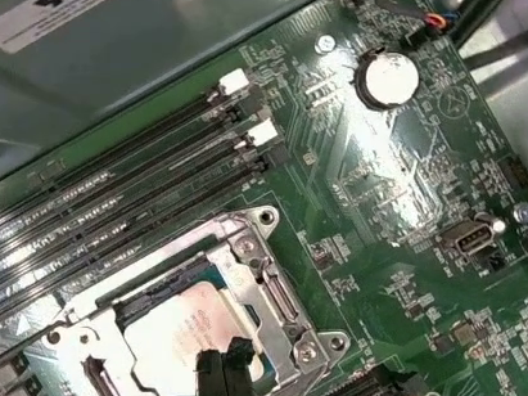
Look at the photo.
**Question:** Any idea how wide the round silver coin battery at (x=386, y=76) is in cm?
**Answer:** 2.3 cm

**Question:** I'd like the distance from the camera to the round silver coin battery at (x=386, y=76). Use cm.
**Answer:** 19.2 cm

